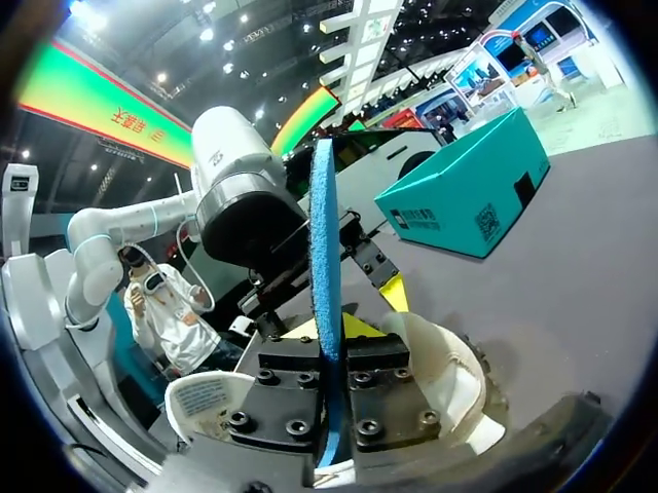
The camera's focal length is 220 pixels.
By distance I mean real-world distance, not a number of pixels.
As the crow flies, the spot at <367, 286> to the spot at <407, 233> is 16.5cm.
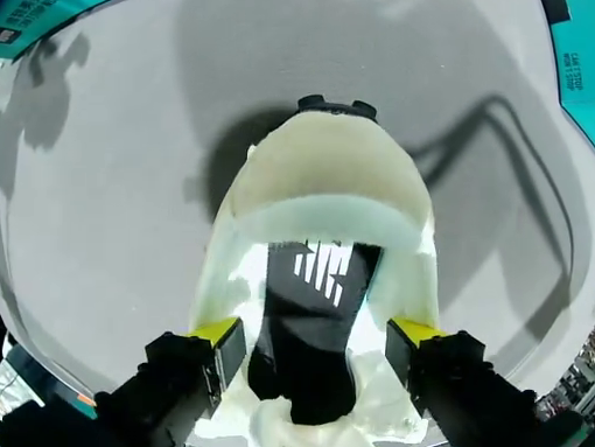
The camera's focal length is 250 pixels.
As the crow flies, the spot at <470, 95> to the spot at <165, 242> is 26.2cm.
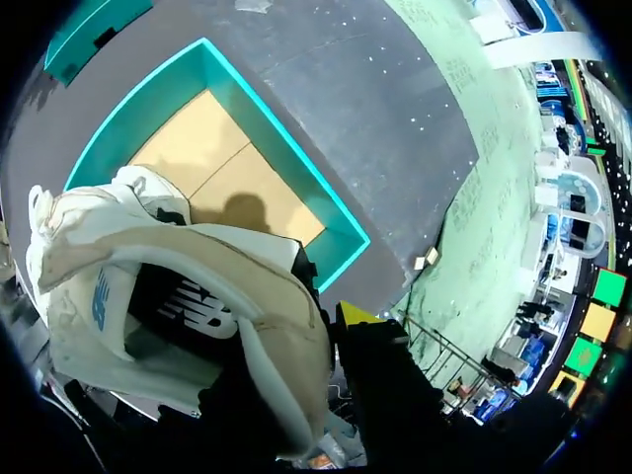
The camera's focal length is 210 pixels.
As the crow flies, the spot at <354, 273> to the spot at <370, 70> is 145.6cm.
